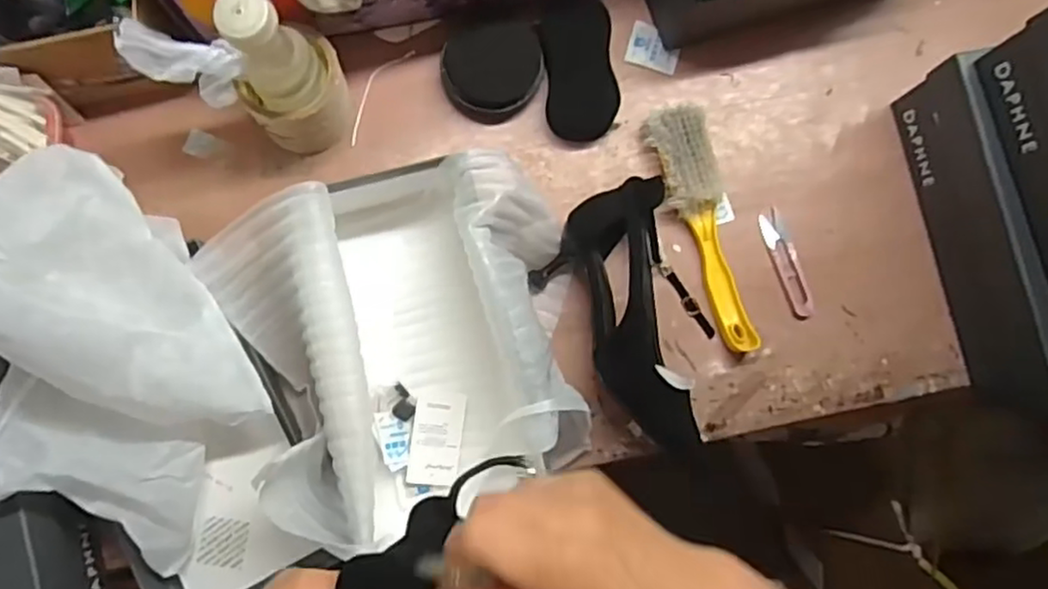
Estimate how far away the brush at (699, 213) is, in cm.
62.0
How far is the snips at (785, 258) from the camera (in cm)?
63.1
